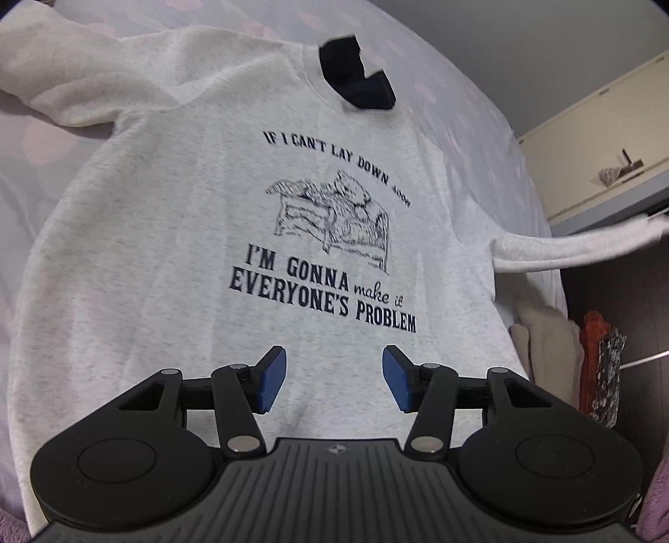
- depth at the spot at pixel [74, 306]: 16cm
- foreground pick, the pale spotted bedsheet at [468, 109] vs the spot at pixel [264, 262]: the spot at pixel [264, 262]
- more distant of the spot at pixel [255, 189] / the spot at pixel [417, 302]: the spot at pixel [417, 302]
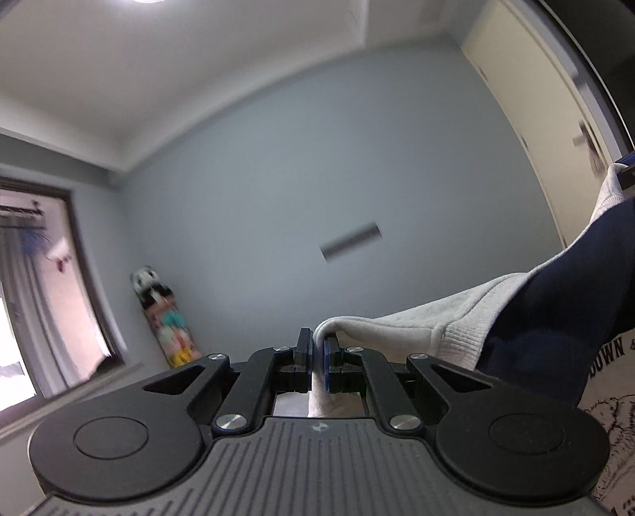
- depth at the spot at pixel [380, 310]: 183cm
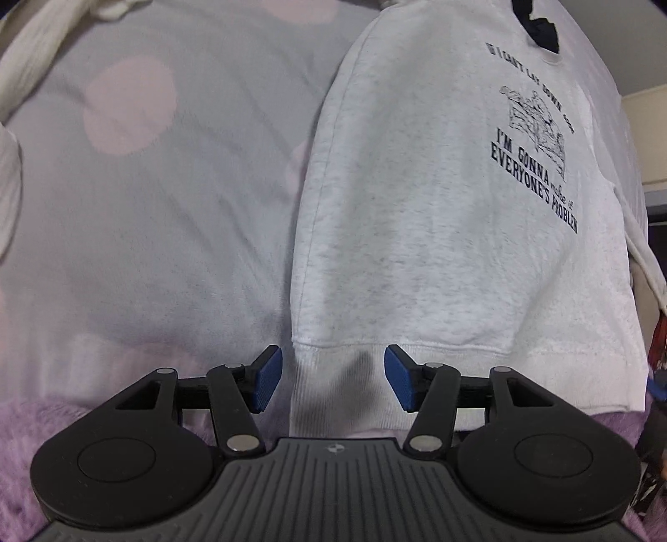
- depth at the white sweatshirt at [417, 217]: 19cm
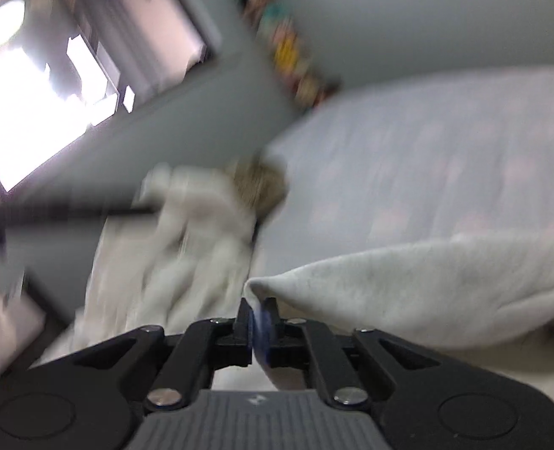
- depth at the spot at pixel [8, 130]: 120cm
